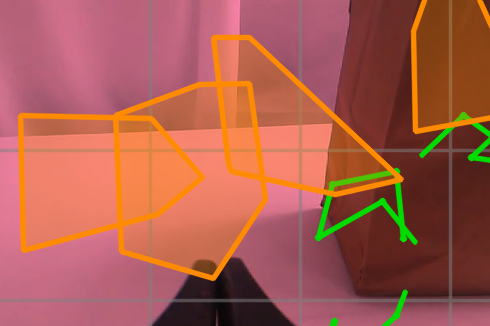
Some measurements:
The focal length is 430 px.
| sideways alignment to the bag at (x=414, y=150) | Right 0.131 meters |
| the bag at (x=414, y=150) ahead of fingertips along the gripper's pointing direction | 0.180 meters |
